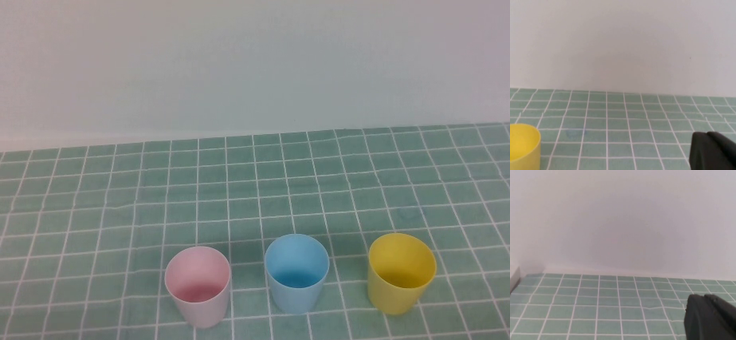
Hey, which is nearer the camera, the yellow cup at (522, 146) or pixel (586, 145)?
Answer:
The yellow cup at (522, 146)
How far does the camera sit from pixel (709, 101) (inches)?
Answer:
24.3 inches
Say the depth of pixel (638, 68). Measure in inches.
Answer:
23.5 inches
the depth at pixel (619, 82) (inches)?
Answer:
24.2 inches
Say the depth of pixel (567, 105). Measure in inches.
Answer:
21.5 inches
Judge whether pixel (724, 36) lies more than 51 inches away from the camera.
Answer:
No
